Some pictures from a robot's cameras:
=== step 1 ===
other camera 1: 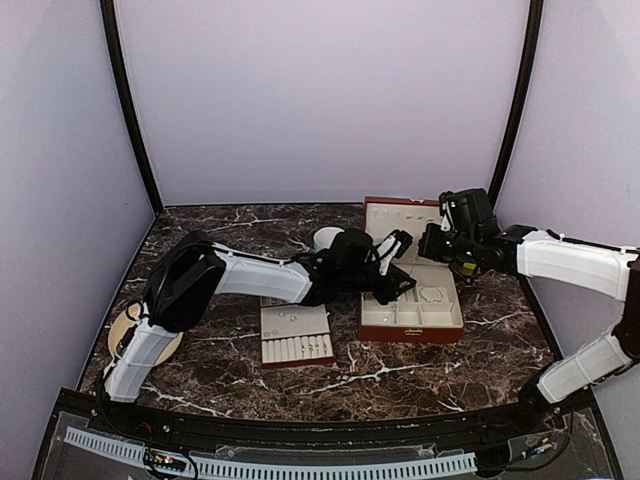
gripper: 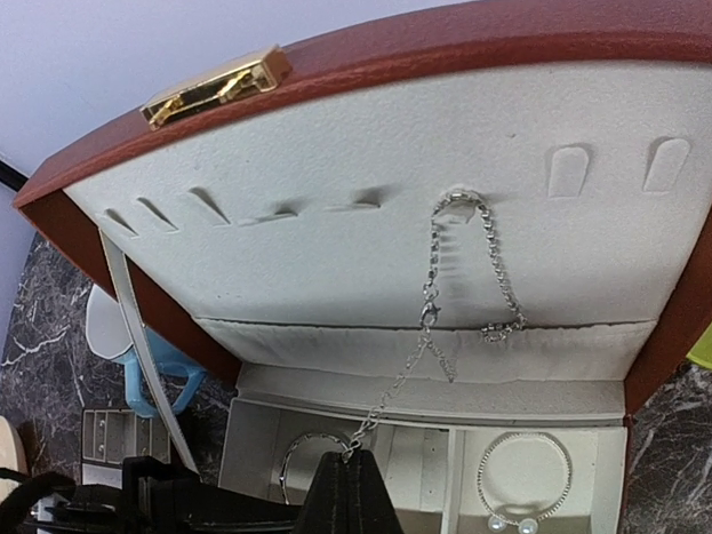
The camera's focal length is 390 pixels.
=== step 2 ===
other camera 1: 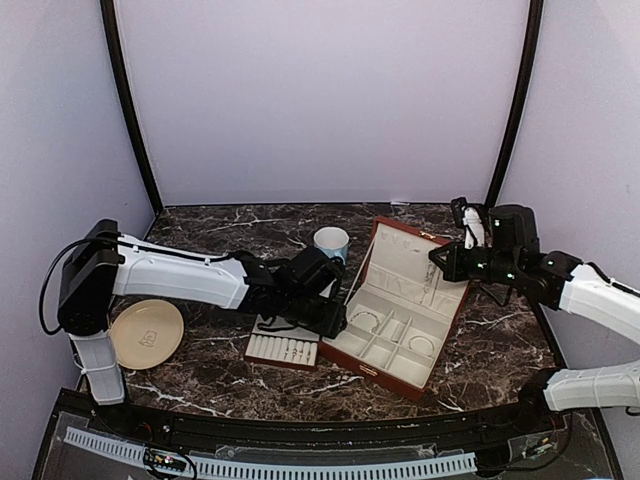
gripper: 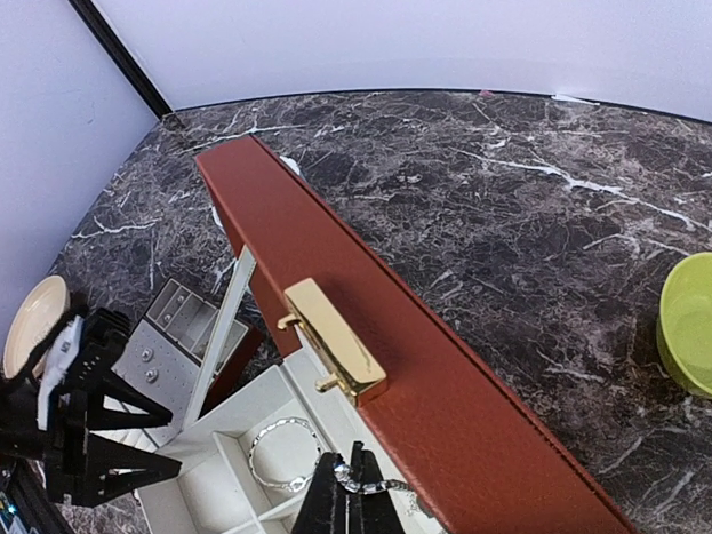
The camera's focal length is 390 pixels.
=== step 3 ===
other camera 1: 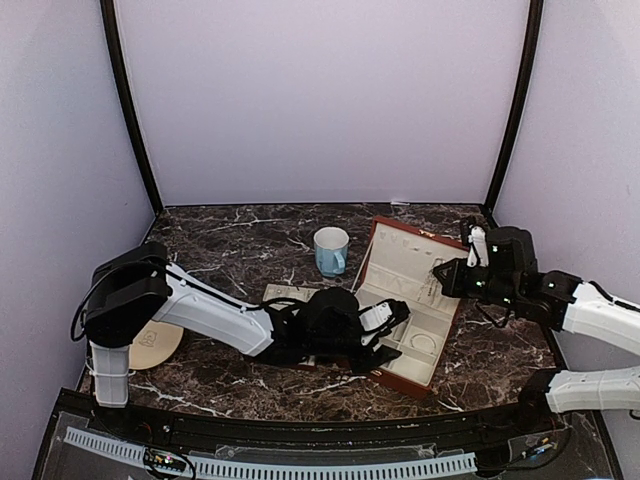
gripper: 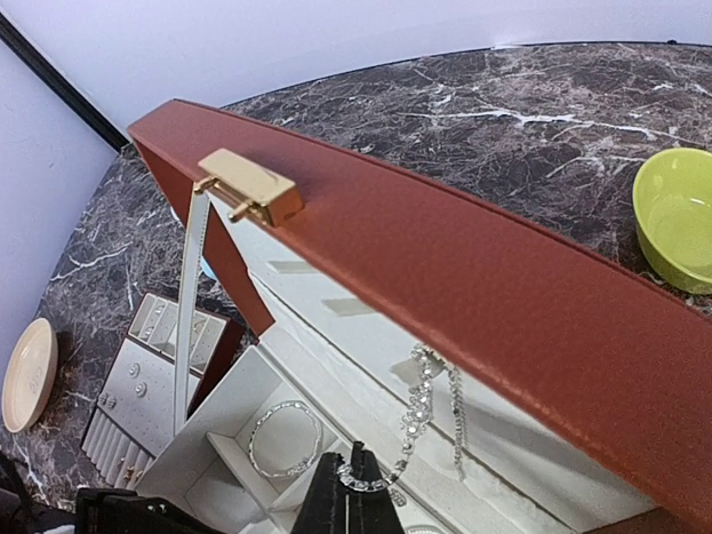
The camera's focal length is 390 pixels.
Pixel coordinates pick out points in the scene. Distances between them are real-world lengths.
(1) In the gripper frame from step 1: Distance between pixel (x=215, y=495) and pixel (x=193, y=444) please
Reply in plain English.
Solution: I get 18.9 cm.
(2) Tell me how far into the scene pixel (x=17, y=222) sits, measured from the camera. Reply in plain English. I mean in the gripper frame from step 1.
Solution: Around 61.3 cm.
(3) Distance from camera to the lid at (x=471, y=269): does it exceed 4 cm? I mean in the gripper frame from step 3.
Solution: yep
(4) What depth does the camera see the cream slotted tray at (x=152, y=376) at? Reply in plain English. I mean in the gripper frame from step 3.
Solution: About 34.4 cm.
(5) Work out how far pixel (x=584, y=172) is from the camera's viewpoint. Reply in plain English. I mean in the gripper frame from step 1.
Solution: It's 7.8 cm away.
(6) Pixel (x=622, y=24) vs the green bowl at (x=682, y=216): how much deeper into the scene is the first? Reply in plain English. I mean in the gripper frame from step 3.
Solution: Depth difference is 12.7 cm.
